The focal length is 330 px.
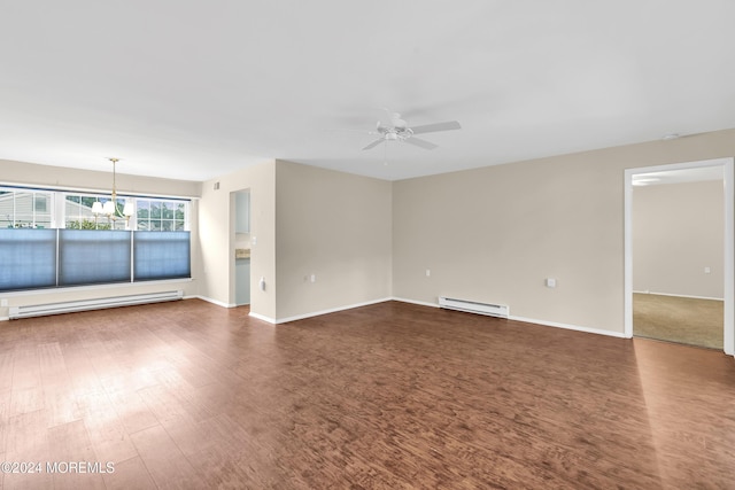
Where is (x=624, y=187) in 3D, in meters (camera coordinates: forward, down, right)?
(4.45, -0.78, 3.50)

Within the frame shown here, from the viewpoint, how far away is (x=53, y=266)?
575cm

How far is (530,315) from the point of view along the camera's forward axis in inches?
208

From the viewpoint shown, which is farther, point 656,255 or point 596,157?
point 656,255

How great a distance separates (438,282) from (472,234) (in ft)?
3.91

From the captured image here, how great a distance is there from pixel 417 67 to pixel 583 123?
2.36 m

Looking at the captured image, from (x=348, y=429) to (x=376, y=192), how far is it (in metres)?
5.23

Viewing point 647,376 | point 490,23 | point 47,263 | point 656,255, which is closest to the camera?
point 490,23

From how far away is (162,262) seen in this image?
22.7 feet

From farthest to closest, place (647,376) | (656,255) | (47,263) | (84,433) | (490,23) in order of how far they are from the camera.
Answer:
(656,255)
(47,263)
(647,376)
(84,433)
(490,23)

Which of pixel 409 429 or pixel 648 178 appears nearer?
pixel 409 429

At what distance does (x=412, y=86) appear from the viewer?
8.75 feet

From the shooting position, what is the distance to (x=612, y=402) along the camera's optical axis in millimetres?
2764

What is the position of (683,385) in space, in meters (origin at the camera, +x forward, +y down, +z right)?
(3.09, 1.33, 3.00)

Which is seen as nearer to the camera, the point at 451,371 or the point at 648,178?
the point at 451,371

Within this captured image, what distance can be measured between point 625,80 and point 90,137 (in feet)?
18.6

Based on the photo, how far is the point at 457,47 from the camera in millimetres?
2123

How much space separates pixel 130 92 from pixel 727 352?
6.85m

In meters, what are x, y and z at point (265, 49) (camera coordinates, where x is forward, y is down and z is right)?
(2.16, -1.30, -0.67)

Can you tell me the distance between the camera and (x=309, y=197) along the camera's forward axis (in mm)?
5676

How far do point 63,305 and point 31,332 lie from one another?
1.21 meters

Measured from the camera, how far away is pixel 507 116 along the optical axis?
3.36 meters

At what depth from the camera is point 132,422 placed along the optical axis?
2463mm
